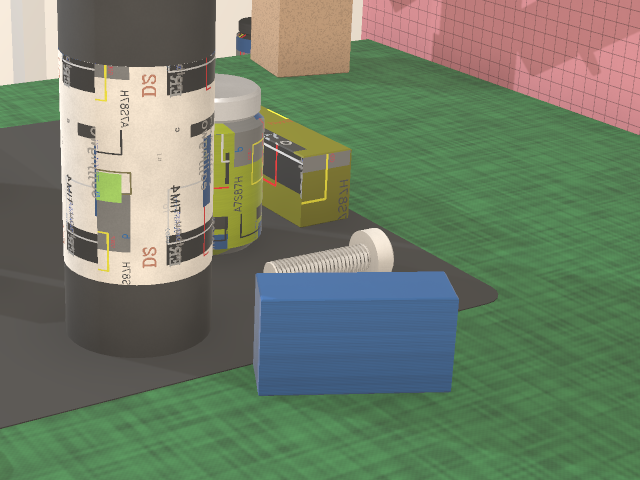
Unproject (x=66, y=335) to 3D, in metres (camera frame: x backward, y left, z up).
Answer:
(-0.710, 0.131, -0.049)

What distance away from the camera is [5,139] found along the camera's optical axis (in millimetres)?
1008

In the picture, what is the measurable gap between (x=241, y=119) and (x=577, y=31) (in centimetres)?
43.2

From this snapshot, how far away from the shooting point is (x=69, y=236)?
68.3cm

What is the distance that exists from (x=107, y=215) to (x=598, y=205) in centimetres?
39.8

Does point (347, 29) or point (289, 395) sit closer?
point (289, 395)

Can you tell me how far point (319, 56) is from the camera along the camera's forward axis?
1.214m

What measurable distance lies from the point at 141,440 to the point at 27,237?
255mm

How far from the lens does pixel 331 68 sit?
1223 mm

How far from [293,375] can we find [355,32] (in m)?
3.104

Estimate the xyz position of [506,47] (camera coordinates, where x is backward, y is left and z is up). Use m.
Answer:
(-1.198, -0.163, 0.168)

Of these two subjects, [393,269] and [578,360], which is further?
[393,269]

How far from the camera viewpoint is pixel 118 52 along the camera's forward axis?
0.632 meters

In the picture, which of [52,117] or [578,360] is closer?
[578,360]

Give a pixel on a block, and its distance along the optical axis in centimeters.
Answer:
(354, 333), 65.2 centimeters

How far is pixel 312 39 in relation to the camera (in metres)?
1.205

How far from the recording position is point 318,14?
119.9cm

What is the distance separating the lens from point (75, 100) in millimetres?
650
